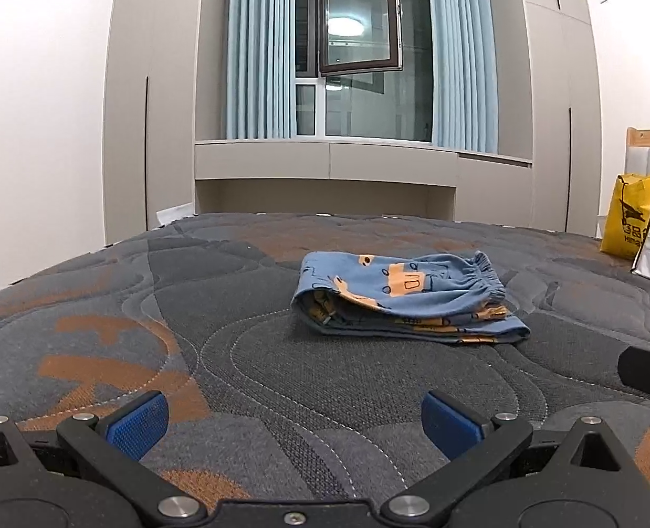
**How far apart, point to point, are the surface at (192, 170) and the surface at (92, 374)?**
Roughly 184 centimetres

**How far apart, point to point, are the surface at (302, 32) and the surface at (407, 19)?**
Roughly 79 centimetres

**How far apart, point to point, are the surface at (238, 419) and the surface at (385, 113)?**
Roughly 275 centimetres

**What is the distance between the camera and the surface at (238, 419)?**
Roughly 20 centimetres

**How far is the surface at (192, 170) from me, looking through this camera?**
Roughly 190 centimetres

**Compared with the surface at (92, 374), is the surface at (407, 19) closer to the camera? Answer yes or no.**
No

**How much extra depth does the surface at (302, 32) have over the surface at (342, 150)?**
Roughly 48 centimetres

